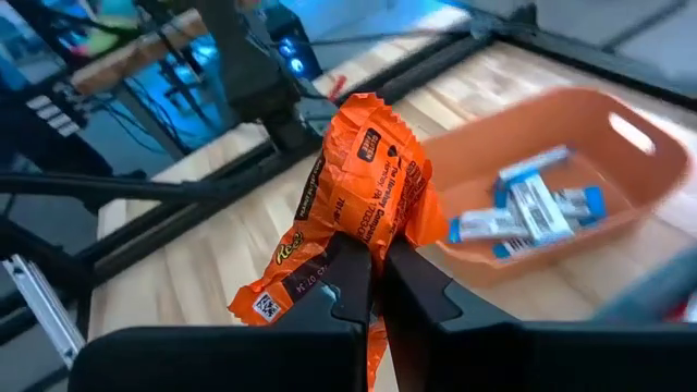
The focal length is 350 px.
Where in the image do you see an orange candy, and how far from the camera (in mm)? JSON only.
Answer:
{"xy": [365, 207], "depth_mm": 97}

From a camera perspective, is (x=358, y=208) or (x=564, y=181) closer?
(x=358, y=208)

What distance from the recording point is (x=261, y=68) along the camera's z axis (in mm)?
419

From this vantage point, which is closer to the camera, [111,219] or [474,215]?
[474,215]

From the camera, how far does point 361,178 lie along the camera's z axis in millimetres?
98

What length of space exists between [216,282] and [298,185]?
0.546 ft

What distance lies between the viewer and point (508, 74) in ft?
1.659

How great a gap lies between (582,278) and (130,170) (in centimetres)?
182.0

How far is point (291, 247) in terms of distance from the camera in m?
0.112

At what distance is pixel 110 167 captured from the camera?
160.0 centimetres

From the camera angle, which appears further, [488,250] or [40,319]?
[40,319]

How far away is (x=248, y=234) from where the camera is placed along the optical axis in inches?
18.52

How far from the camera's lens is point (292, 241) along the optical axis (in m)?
0.113

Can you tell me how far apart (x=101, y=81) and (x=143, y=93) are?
0.590 ft

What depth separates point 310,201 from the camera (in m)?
0.107

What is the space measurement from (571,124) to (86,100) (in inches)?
65.38

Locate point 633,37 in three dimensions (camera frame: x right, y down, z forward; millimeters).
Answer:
(1338, -732, 1631)

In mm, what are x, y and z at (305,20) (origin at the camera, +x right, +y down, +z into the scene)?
(-365, -1549, 3125)
